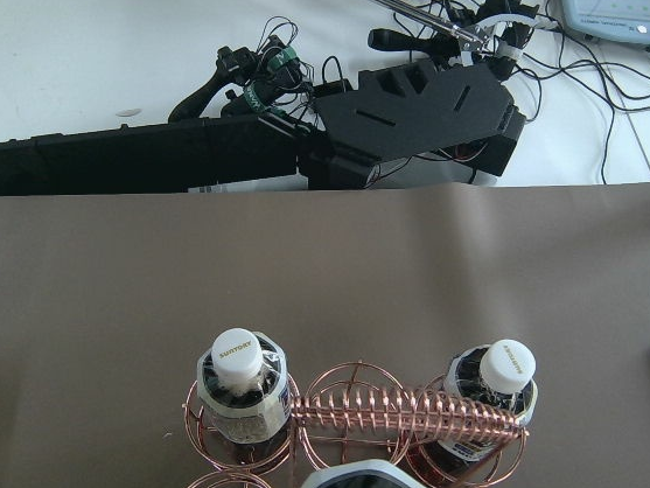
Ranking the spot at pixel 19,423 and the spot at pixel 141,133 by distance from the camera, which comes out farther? spot at pixel 141,133
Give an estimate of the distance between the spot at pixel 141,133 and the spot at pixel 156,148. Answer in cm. 3.1
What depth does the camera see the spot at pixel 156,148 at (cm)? 63.5
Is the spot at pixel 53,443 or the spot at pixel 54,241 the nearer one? spot at pixel 53,443
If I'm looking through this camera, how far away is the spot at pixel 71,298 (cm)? 56.4
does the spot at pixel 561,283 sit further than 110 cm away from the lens Nope.
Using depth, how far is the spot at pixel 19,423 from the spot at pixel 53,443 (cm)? 3.9
